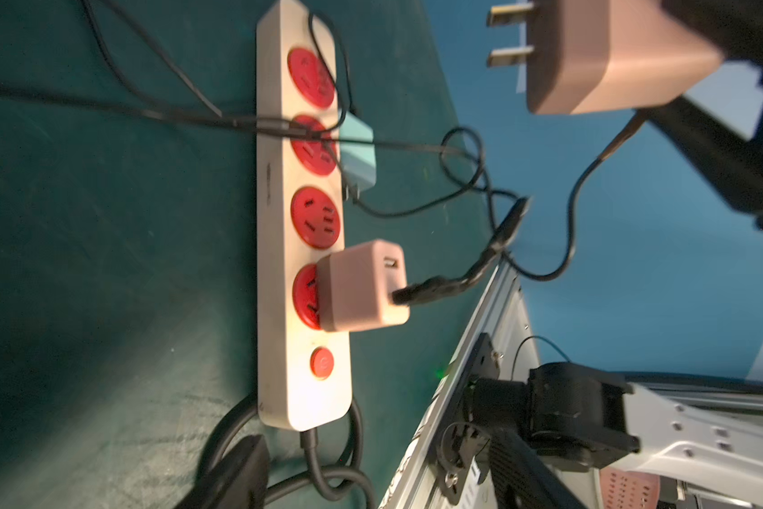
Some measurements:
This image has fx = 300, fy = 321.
Lining my fingers up with the round button at pixel column 320, row 359 takes a sideways move of 0.03 meters to the left.
In the pointing direction, the distance still to close between the jaws and the round button at pixel column 320, row 359 is 0.06 meters.
